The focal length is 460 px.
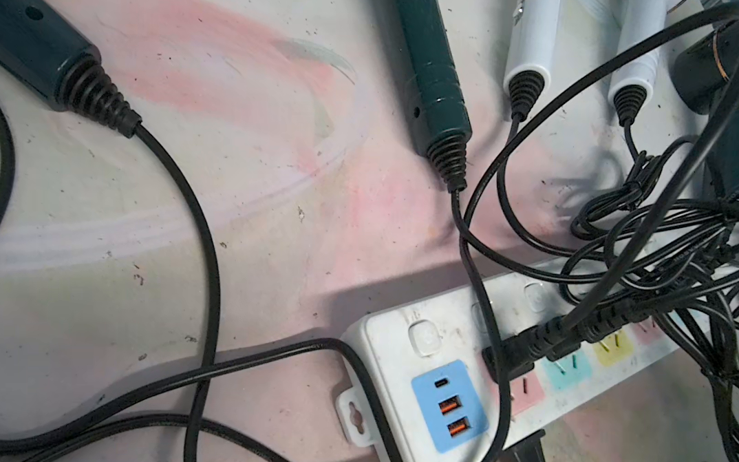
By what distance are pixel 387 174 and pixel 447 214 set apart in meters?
0.045

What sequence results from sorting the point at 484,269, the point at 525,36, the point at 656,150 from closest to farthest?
the point at 484,269 → the point at 525,36 → the point at 656,150

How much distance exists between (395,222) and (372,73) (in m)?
0.100

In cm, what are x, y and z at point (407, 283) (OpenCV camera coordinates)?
(2.1, 2.9, 26.3)

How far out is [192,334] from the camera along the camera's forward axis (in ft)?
0.648

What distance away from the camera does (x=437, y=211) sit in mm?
296

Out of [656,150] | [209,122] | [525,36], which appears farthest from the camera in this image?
[656,150]

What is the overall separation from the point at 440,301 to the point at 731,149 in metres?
0.386

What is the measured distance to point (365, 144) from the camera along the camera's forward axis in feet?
0.957

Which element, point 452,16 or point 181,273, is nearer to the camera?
point 181,273

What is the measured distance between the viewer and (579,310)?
0.705 feet

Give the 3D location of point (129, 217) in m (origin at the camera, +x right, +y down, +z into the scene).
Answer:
(-0.109, -0.005, 0.208)

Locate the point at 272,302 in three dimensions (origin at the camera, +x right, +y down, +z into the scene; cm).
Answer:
(-4.8, 3.4, 22.1)

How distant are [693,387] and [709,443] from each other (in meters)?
0.038

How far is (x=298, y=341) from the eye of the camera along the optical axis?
0.213 meters

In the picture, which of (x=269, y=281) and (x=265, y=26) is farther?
(x=265, y=26)

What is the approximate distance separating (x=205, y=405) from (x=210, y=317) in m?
0.037

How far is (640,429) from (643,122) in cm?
27.1

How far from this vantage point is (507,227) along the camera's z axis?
31.6 centimetres

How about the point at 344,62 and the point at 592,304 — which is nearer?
the point at 592,304

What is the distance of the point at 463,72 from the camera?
0.363 meters

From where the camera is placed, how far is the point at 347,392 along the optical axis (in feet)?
0.708

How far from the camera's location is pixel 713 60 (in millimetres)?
482
